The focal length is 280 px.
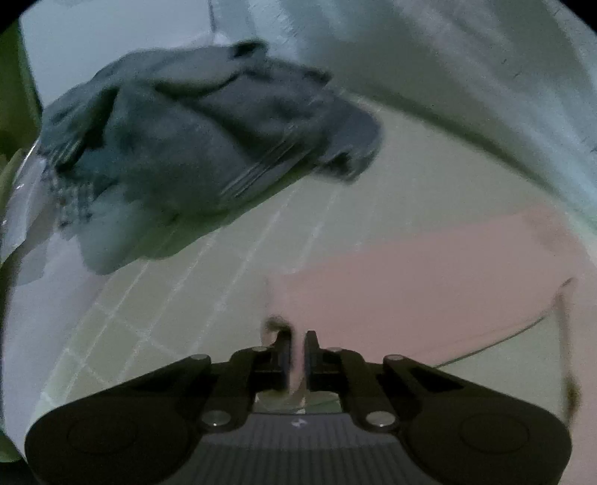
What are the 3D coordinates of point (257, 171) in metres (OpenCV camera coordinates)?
(-0.035, -0.090, 0.243)

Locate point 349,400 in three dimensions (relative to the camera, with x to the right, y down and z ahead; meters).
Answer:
(0.014, 0.035, 0.066)

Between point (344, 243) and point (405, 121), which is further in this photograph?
point (405, 121)

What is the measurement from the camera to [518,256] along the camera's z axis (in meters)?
0.240

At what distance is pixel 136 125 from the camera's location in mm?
159

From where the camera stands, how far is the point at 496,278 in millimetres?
221

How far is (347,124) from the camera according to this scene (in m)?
0.329

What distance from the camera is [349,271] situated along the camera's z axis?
21.5 cm

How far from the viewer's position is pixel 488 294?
8.24 inches

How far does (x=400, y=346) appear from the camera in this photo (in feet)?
0.590

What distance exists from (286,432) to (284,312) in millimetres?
139

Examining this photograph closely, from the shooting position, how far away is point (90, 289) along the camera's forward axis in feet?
0.629

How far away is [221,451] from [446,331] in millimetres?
194

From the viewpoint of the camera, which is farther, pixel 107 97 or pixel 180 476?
pixel 107 97

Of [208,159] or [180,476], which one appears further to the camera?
[208,159]

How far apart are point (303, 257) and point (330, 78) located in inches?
12.20

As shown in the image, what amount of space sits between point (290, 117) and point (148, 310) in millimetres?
218
